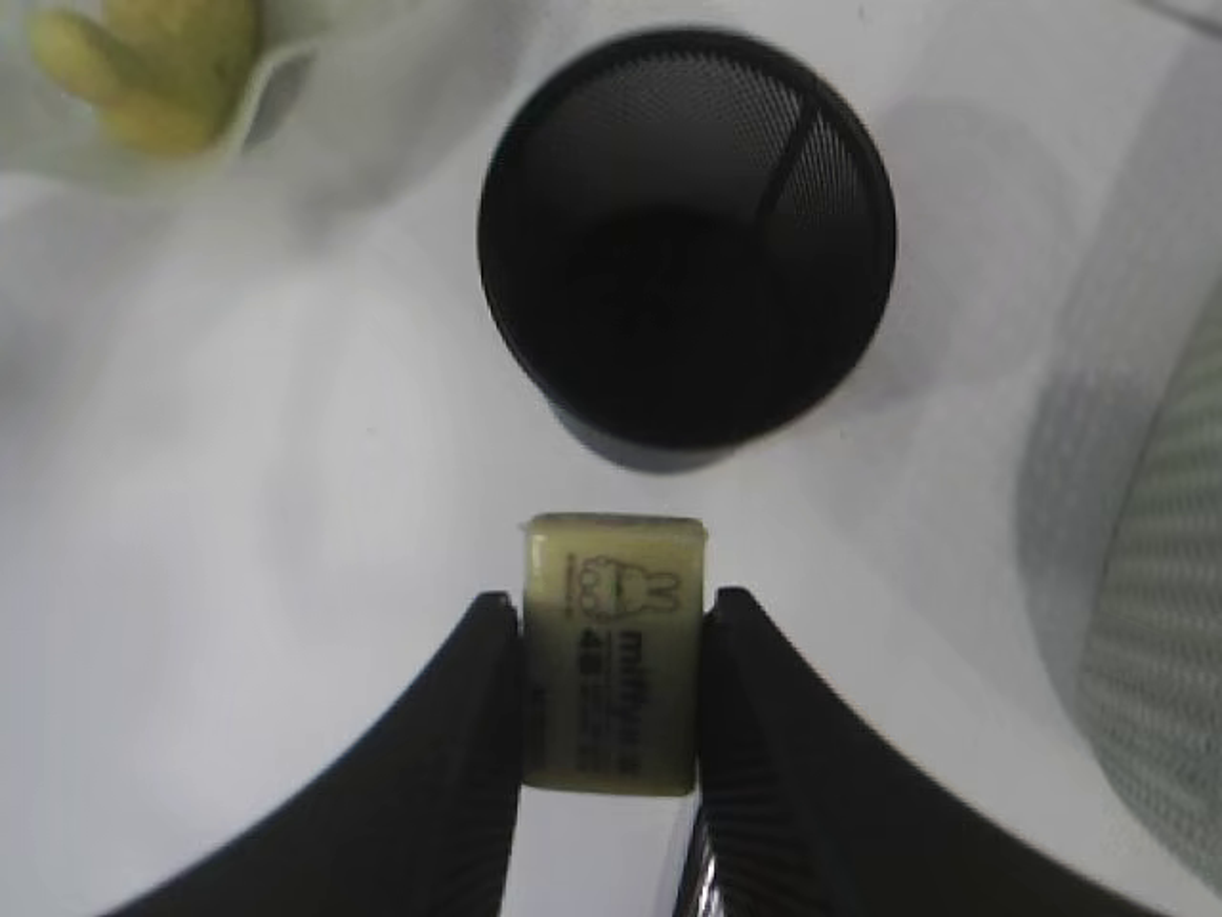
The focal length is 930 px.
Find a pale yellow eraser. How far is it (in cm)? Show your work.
Position in the image: (613, 652)
Edge pixels: (607, 793), (616, 514)
Size in pixels = sqrt((616 - 607)^2 + (793 - 514)^2) = 279 px
Real size: about 3.3 cm
Depth = focal length * real size / size in pixels = 930 * 3.3 / 279 = 11.0 cm
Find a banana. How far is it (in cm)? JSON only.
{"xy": [153, 67], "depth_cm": 22.9}
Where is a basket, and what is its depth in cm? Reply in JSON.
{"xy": [1146, 574], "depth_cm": 23.6}
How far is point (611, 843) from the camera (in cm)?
27.0
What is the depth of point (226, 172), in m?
0.293
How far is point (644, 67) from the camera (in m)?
0.192
